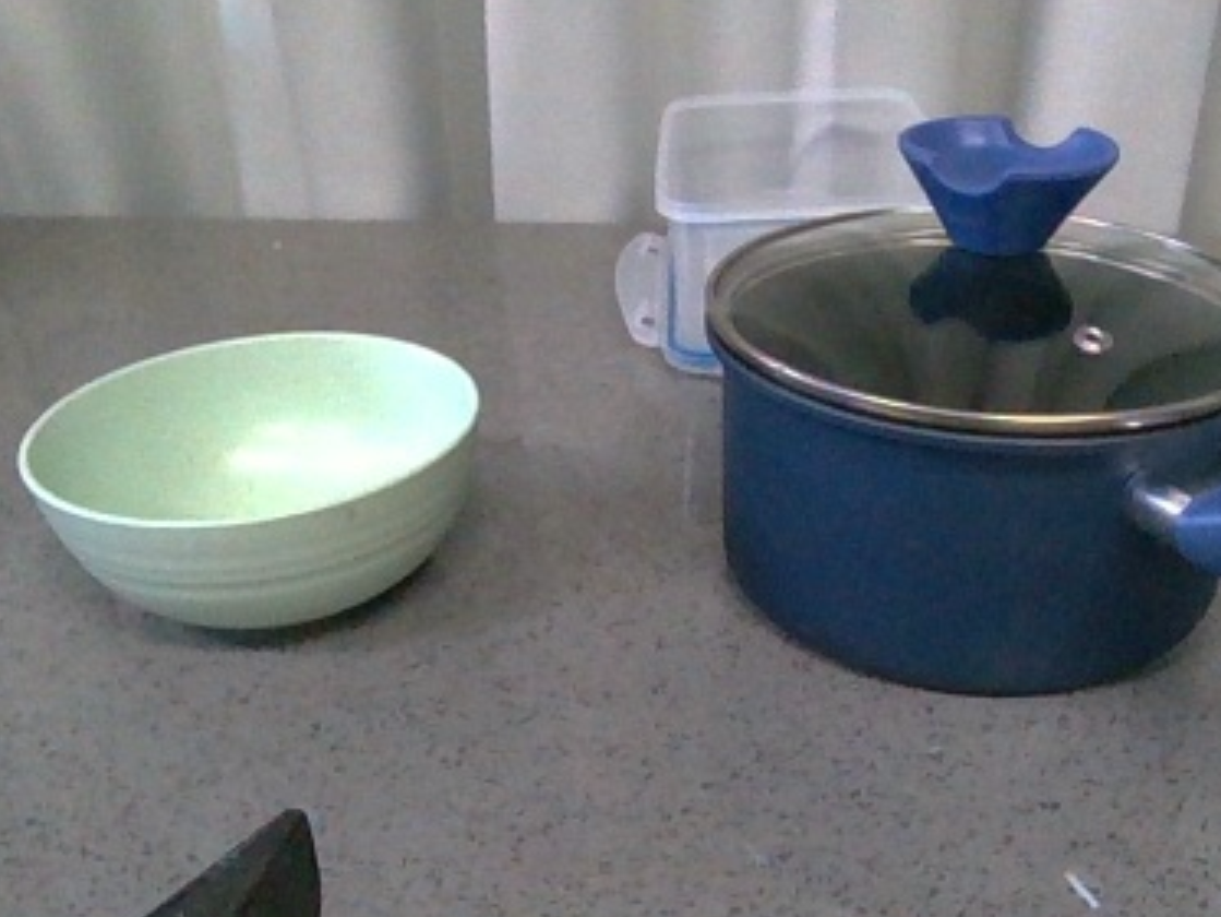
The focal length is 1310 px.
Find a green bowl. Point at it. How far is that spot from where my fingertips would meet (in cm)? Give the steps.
Where the fingertips would meet: pixel (823, 849), depth ≈ 10.0 cm
Green bowl: pixel (243, 483), depth ≈ 44.5 cm
Ahead = object depth - fingertip depth = 44.5 - 10.0 = 34.5 cm
Right of the fingertips ≈ -17.1 cm
Down from the fingertips ≈ -4.7 cm
Straight-line distance = √(ahead² + right² + down²) = √(34.5² + (-17.1)² + (-4.7)²) = 38.8 cm
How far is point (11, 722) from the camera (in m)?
0.356
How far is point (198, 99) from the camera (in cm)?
73.4
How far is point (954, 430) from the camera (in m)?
0.318
